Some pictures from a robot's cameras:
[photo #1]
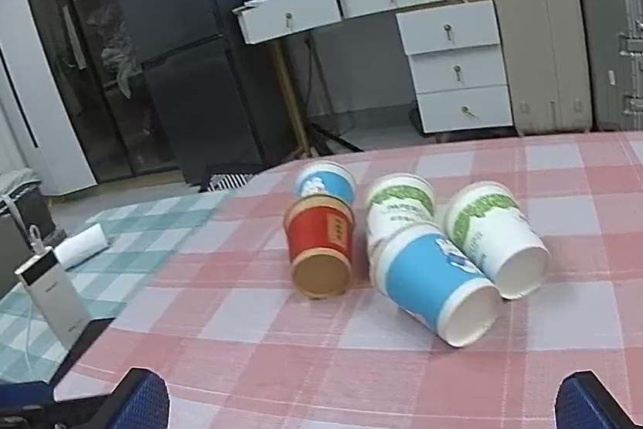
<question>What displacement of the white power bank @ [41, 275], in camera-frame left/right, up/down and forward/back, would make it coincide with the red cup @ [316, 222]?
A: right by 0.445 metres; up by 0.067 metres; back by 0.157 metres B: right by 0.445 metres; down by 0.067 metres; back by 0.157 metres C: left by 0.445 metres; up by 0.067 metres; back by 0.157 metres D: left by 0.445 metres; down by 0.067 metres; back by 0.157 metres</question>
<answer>A</answer>
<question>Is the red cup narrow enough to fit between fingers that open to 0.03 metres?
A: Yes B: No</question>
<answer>B</answer>
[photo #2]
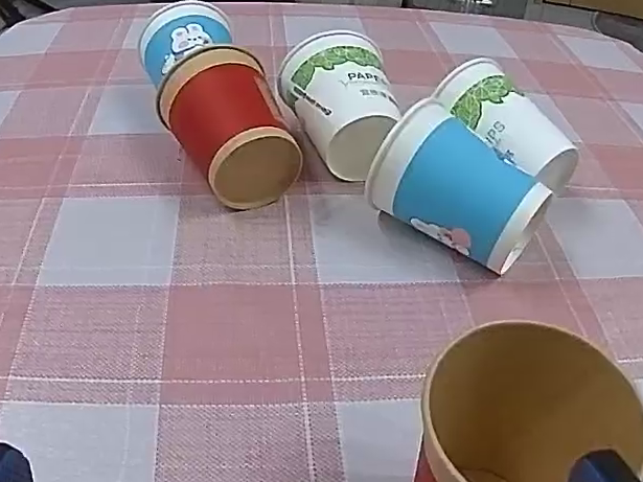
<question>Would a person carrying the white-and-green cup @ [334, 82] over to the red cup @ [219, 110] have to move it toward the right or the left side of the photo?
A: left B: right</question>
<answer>A</answer>
